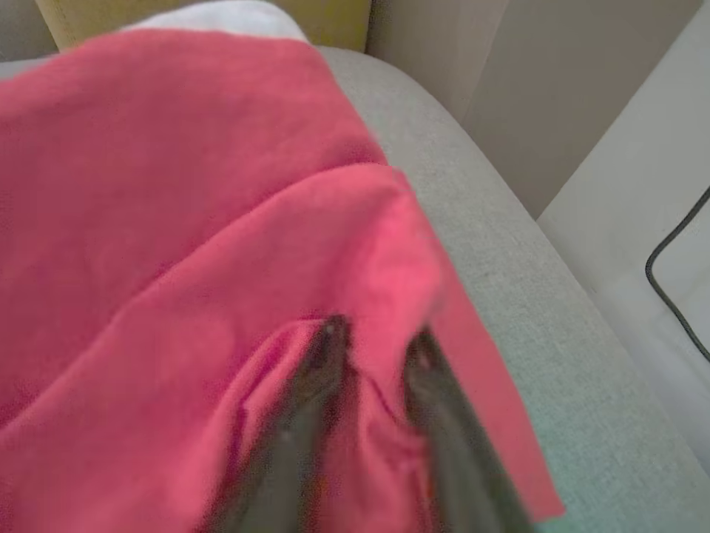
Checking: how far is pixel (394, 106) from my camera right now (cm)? Maybe 26.5 cm.
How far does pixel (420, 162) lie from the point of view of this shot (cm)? 22.4 cm or so.
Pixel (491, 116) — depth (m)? Pixel (491, 116) sits about 0.340 m away.
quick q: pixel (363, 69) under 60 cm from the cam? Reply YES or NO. YES
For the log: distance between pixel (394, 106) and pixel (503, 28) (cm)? Around 10.9 cm, point to point.
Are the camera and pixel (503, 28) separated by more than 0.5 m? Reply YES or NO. NO
